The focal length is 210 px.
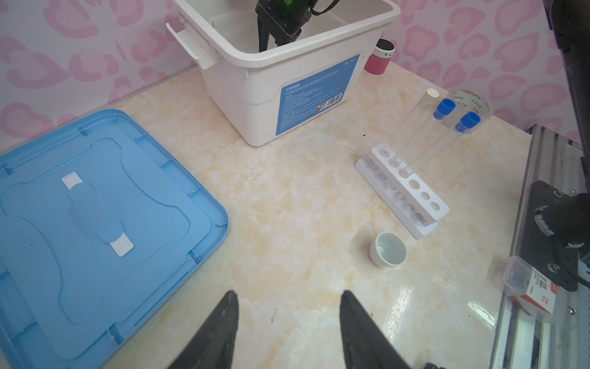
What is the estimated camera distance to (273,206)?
33.3 cm

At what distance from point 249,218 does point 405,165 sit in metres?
0.266

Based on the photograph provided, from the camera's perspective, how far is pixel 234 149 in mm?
382

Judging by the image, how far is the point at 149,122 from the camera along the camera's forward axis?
0.394 metres

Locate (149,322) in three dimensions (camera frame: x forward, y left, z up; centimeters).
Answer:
(24.2, 16.1, -15.2)

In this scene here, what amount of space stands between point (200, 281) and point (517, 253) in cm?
49.3

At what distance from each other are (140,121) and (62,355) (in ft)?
1.104

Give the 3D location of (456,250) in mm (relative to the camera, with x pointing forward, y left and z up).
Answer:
(327, -270, -99)

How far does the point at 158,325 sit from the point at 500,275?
0.483m

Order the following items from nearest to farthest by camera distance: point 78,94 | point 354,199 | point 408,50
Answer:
point 354,199
point 78,94
point 408,50

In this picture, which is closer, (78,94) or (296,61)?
(296,61)

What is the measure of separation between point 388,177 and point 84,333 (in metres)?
0.436

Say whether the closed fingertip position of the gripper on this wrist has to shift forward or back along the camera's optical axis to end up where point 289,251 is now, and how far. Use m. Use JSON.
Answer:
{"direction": "forward", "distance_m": 0.206}

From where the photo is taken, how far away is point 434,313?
279mm

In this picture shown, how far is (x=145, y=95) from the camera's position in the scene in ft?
1.405

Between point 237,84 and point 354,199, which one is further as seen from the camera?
point 354,199

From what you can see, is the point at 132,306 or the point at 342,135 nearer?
the point at 132,306

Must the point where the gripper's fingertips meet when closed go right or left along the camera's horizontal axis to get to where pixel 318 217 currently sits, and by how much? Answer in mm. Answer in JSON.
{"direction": "right", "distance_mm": 51}

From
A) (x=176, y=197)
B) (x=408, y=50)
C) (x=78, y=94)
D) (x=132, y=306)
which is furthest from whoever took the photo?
(x=408, y=50)

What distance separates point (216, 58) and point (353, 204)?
289mm

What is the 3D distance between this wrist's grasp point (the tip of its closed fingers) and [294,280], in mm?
201

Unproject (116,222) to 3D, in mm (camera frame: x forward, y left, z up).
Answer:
(290, 240, -50)

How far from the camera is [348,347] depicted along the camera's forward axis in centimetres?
8.2

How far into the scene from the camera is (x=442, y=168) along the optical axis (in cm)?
41.2

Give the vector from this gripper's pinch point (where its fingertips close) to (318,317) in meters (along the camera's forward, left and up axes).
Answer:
(0.168, -0.041, -0.108)

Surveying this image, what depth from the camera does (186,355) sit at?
0.060 metres

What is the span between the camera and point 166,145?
371 millimetres
